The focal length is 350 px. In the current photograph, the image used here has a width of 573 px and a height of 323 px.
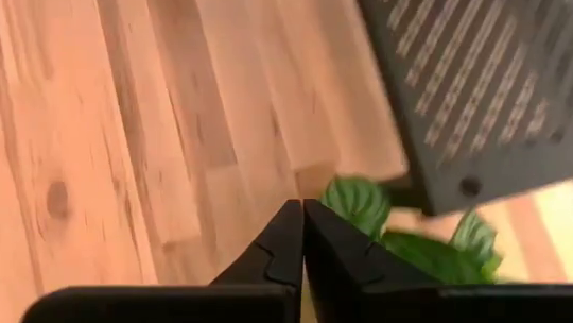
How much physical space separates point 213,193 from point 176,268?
68 millimetres

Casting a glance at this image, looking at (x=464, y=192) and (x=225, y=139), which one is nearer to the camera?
(x=464, y=192)

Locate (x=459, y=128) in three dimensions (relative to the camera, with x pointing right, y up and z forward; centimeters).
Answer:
(8.5, 1.7, 17.1)

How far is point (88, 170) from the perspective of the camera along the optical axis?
0.28m

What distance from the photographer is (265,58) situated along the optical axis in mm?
313

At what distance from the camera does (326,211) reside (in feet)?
0.31

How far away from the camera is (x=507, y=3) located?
0.18 meters

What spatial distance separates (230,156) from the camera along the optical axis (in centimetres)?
29.8

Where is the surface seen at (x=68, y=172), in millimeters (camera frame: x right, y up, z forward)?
(-185, -10, 283)

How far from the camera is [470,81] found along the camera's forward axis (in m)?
0.17

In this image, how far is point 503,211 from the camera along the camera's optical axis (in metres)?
0.32

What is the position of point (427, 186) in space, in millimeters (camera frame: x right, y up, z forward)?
(68, -12, 169)

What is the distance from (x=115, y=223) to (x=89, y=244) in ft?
0.09

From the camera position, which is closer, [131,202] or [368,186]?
[368,186]

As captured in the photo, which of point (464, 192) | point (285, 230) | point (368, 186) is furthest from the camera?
point (368, 186)

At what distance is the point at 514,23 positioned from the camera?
0.18 m

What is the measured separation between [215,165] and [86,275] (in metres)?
0.14

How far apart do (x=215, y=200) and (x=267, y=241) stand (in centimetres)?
22.5

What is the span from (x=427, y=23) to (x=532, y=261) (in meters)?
0.26

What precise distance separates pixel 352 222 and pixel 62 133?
252 mm

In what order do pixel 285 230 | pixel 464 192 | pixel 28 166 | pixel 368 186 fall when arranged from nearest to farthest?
1. pixel 285 230
2. pixel 464 192
3. pixel 368 186
4. pixel 28 166

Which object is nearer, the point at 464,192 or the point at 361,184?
the point at 464,192

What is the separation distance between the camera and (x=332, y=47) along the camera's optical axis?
32.1cm
